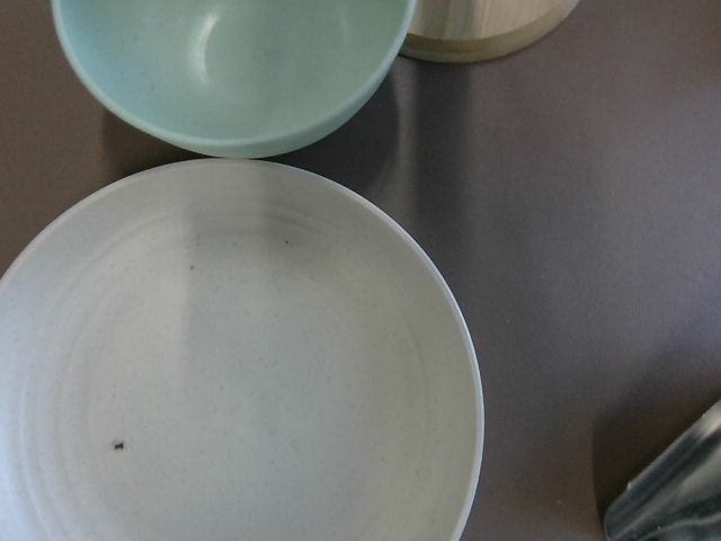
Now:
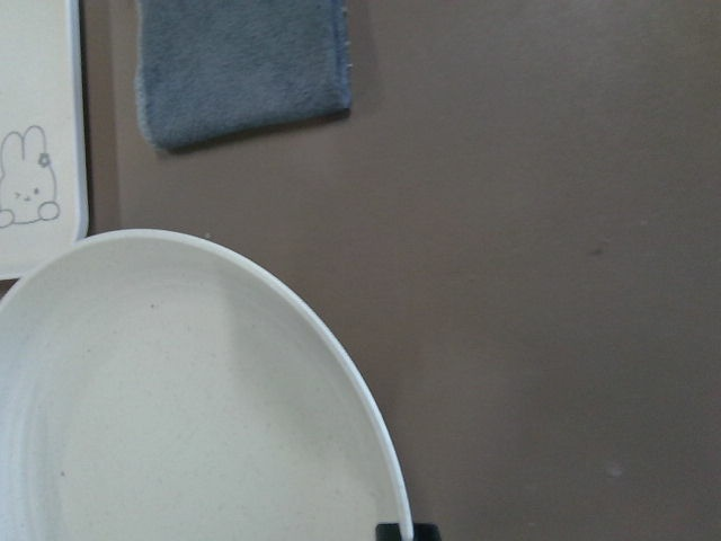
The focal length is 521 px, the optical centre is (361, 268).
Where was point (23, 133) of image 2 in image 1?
out of view
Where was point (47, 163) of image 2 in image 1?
out of view
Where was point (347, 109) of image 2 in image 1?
out of view
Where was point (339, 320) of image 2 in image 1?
out of view
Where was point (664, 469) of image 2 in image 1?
out of view
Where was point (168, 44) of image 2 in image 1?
out of view
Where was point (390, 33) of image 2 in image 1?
out of view
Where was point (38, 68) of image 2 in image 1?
out of view
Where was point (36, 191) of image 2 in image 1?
out of view
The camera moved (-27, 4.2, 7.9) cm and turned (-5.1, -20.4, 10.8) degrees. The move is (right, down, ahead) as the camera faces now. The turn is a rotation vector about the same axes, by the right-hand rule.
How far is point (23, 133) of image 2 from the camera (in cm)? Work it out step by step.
Match in image 1: out of view, so can't triangulate
Depth by eye ≈ 34.4 cm
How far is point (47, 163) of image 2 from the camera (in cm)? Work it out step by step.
Match in image 1: out of view, so can't triangulate
Depth by eye ≈ 33.5 cm
